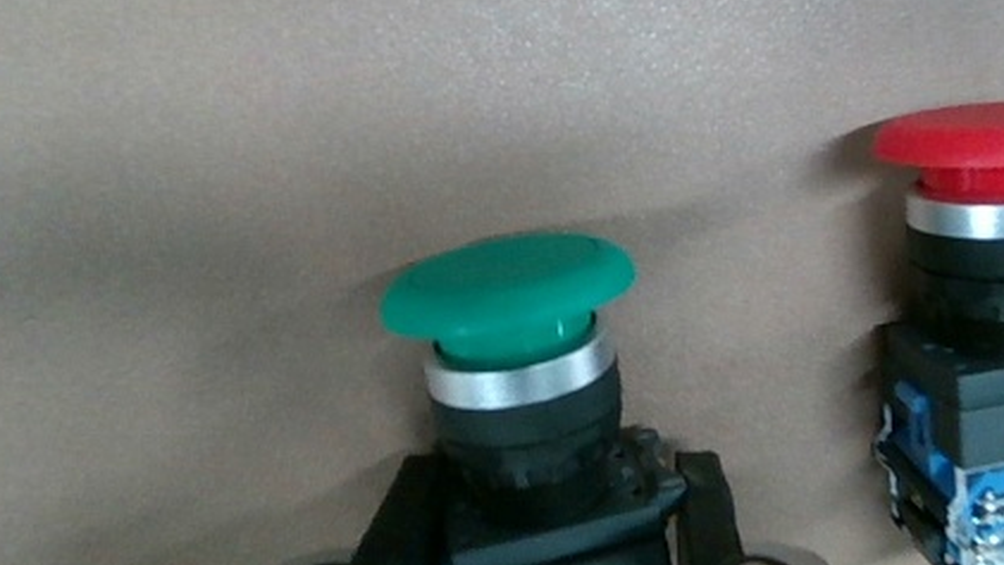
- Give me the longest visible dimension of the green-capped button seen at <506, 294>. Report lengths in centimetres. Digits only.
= 4
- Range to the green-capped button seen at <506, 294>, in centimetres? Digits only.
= 13
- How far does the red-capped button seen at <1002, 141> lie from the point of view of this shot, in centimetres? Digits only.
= 14
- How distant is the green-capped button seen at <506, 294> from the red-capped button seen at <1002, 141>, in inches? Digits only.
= 3
